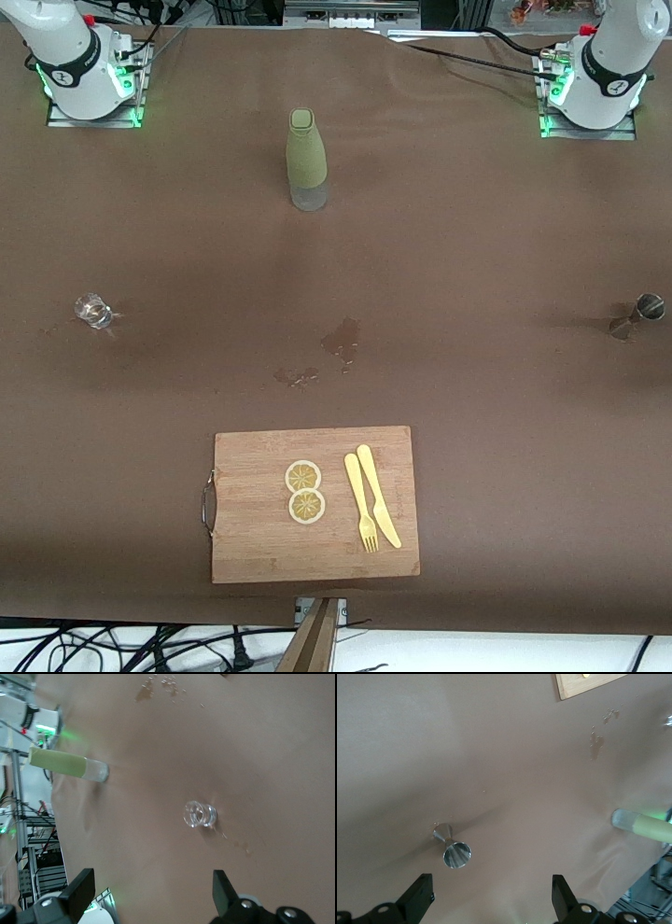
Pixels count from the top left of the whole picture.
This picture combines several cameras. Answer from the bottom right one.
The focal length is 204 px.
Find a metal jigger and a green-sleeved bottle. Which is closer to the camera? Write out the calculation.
Metal jigger: at (453, 849), depth: about 35.0 cm
Green-sleeved bottle: at (646, 825), depth: about 64.7 cm
Depths: 35.0 < 64.7
Answer: metal jigger
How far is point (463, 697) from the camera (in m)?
0.40
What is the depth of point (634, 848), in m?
0.88
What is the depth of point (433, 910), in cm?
47.3
